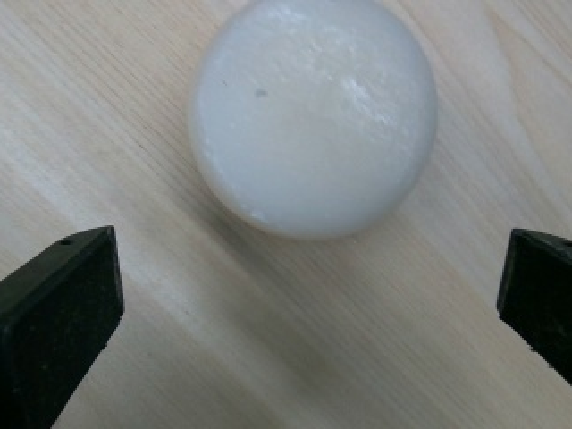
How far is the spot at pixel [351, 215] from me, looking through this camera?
Its depth is about 9.7 cm.
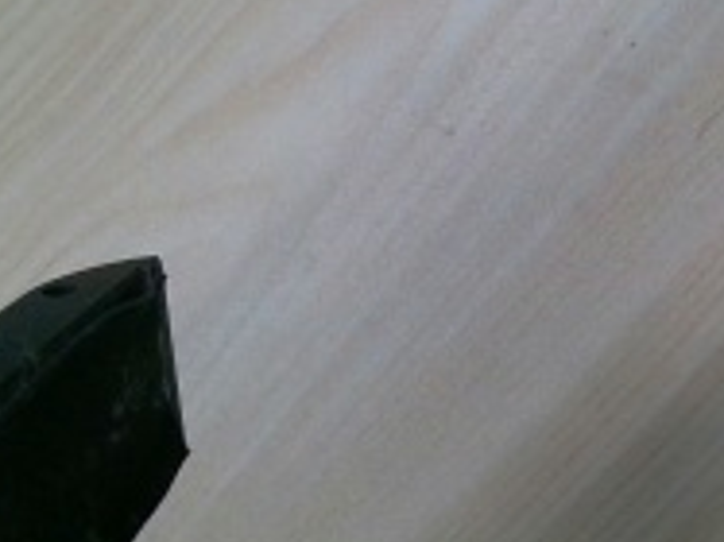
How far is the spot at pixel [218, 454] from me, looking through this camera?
Its depth is about 16.7 cm.
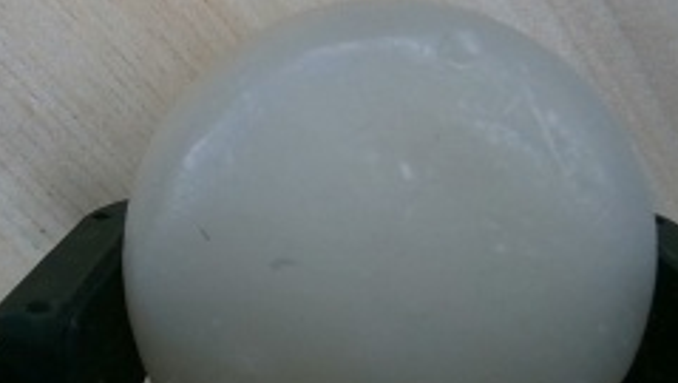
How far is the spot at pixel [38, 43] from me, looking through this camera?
Its depth is about 9.3 cm.
